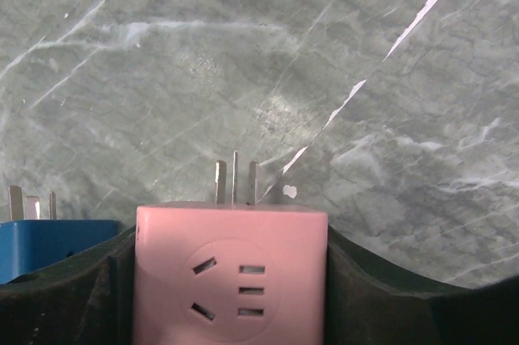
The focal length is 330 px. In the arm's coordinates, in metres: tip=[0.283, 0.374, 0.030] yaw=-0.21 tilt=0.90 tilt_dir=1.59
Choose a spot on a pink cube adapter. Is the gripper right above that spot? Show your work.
Pink cube adapter: at (231, 256)
Where the gripper would land: (234, 220)
Error right in the picture ≈ 0.014 m
Error up in the picture ≈ -0.004 m
Picture right, in the arm's axes = (cos(yaw), sin(yaw)) = (cos(-0.21), sin(-0.21)) = (0.978, -0.208)
Picture up, in the arm's axes = (-sin(yaw), cos(yaw)) = (0.208, 0.978)
Move = error right × picture right + error up × picture up = 0.014 × (0.978, -0.208) + (-0.004) × (0.208, 0.978) = (0.013, -0.007) m
Goal = tip + move = (0.283, 0.374) + (0.013, -0.007) = (0.296, 0.367) m
Distance to move = √(0.013² + (-0.007)²) = 0.015 m
Lined up (within 0.02 m)? 0.015 < 0.02, so yes
